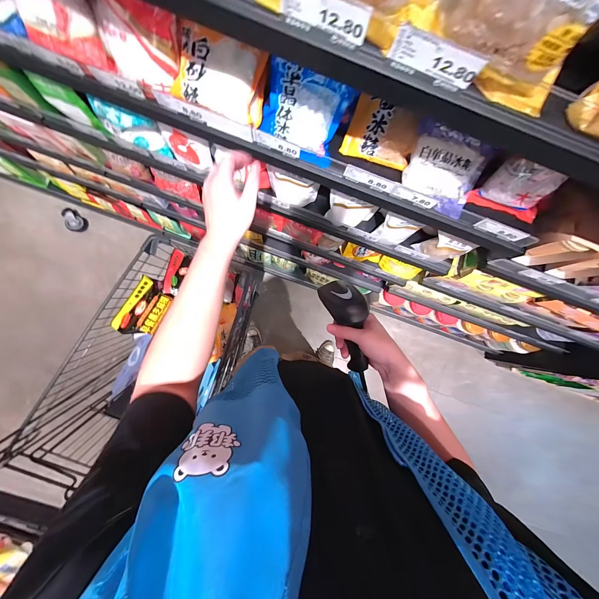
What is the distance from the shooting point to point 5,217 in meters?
1.339

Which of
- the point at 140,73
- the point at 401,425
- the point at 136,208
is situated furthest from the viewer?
the point at 136,208

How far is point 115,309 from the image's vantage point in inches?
30.46

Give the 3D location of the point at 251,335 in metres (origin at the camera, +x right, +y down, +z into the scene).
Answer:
(-0.274, 0.203, 1.430)

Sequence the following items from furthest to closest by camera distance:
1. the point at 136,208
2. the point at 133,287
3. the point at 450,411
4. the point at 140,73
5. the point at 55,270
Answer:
the point at 450,411, the point at 55,270, the point at 136,208, the point at 133,287, the point at 140,73

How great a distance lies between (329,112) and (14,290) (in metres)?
1.839

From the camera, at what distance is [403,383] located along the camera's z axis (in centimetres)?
41.6

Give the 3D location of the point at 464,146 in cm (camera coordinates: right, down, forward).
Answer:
(28.0, -26.0, 42.9)

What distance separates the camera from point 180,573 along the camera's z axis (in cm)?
15.6

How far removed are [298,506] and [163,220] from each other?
4.312 ft

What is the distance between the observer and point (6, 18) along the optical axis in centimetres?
40.6

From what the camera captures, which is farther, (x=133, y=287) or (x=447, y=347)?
(x=447, y=347)

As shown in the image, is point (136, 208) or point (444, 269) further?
point (136, 208)

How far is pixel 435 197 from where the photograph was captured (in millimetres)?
474

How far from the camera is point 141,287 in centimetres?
82.3

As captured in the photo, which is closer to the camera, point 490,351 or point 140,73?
point 140,73

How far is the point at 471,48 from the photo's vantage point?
0.805ft

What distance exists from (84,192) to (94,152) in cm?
50.5

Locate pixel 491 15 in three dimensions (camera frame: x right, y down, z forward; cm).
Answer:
(16.9, -25.1, 22.3)

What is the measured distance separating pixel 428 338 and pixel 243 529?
153.3 centimetres

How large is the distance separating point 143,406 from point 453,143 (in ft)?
1.985

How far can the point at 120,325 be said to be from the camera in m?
0.790

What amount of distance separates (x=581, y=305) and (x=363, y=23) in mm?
822
